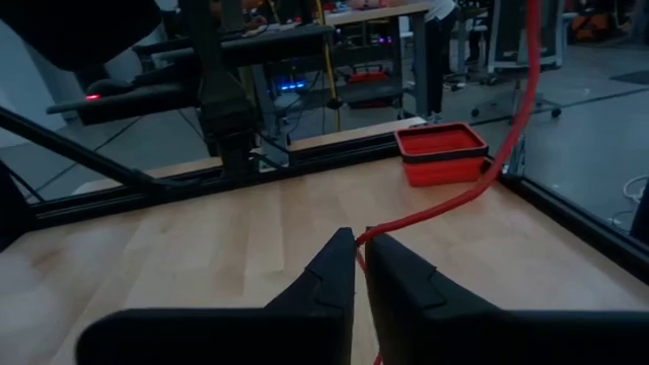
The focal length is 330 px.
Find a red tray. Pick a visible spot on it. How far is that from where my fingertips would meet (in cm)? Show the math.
Where the fingertips would meet: at (359, 239), depth ≈ 10.9 cm
Red tray: at (431, 170), depth ≈ 44.7 cm
Ahead = object depth - fingertip depth = 44.7 - 10.9 = 33.8 cm
Right of the fingertips ≈ 13.1 cm
Down from the fingertips ≈ -3.6 cm
Total distance = √(ahead² + right² + down²) = √(33.8² + 13.1² + (-3.6)²) = 36.4 cm
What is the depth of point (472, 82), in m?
3.641
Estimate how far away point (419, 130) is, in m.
0.528
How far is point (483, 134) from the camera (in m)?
2.485
